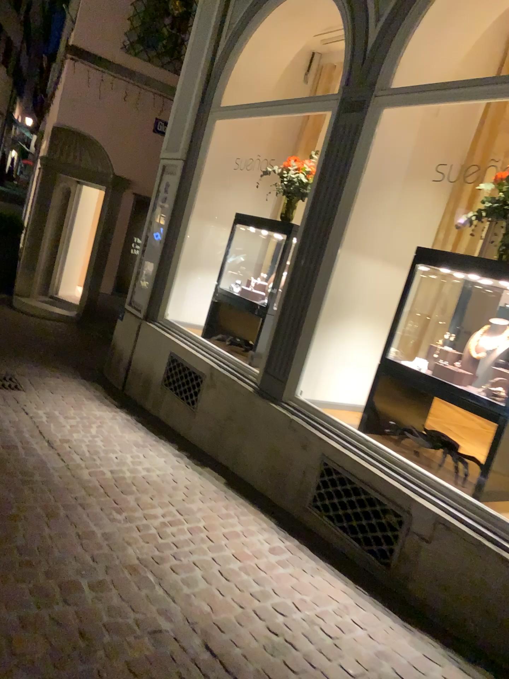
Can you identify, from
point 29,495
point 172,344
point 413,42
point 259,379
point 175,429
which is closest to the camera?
point 29,495

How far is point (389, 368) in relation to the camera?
11.3ft

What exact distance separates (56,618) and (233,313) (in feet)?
9.85

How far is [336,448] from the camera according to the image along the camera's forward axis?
3.23 metres

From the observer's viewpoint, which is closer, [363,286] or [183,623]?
[183,623]

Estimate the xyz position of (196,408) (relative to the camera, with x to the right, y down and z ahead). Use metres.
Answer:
(-0.46, 0.61, 4.52)

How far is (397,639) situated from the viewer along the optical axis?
92.7 inches

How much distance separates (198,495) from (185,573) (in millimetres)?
912

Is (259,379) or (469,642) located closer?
(469,642)

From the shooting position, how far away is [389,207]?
3.78 m

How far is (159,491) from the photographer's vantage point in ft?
11.1

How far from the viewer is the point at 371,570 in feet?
9.34

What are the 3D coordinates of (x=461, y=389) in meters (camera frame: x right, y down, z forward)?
(1.13, 0.31, 3.07)

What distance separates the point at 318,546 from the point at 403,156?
2.52 metres

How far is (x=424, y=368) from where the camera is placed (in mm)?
3285

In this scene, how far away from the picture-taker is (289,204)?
15.8ft

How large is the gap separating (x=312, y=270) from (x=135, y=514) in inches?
73.7

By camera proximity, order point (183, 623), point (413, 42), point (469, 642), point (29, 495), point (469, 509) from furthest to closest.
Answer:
point (413, 42)
point (29, 495)
point (469, 509)
point (469, 642)
point (183, 623)

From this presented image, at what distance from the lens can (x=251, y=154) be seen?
196 inches

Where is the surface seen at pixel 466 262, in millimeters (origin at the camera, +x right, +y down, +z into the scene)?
(1201, -392, 3176)

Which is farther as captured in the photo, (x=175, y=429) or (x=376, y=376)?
(x=175, y=429)

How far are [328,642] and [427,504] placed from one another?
0.81m

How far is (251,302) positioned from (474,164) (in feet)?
6.39
